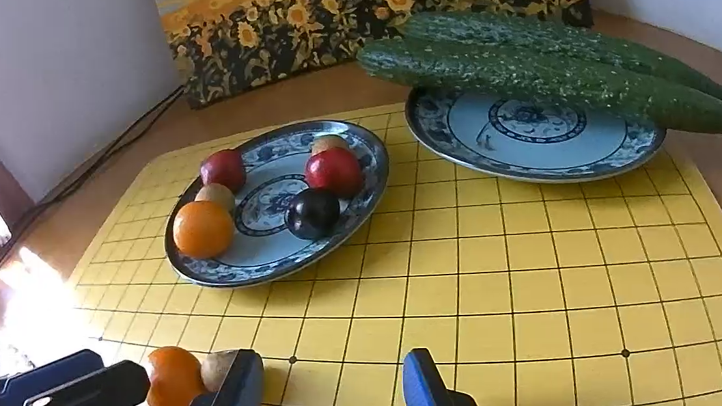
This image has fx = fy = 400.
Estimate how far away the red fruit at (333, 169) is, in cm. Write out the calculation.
Real size: about 3.2 cm
Opposite edges: (308, 161), (363, 180)
Size in the image = sqrt((363 - 308)^2 + (180 - 161)^2) = 58 px
Distance = focal length * real size / size in the image = 400 * 3.2 / 58 = 22.1 cm
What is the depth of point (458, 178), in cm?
21.9
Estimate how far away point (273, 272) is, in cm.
19.1
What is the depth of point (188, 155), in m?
0.356
